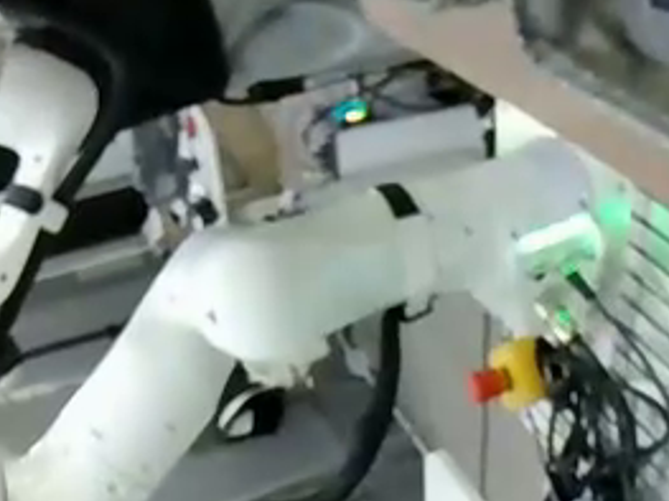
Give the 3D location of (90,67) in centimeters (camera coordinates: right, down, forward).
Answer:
(-23.5, -18.1, 87.6)

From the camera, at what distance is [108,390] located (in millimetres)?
807

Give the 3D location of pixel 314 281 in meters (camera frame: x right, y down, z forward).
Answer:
(-0.017, 0.026, 0.790)

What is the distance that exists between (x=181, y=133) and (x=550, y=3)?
6.855 ft

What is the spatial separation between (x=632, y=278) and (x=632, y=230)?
4.8 cm

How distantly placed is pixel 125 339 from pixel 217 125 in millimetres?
1816

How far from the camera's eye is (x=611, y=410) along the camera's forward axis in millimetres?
886

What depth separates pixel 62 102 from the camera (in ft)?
2.780

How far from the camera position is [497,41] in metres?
0.693

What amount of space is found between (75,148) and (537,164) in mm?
441

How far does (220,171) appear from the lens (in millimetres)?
2337

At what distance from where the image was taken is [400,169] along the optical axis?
2663 millimetres

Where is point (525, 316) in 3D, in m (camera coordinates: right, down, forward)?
(0.189, 0.063, 0.911)

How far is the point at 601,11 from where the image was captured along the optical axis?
51.6cm

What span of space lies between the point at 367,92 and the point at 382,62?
183 mm

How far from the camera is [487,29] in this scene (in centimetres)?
69.9

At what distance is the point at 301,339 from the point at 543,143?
315 millimetres

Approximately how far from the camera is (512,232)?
2.795ft
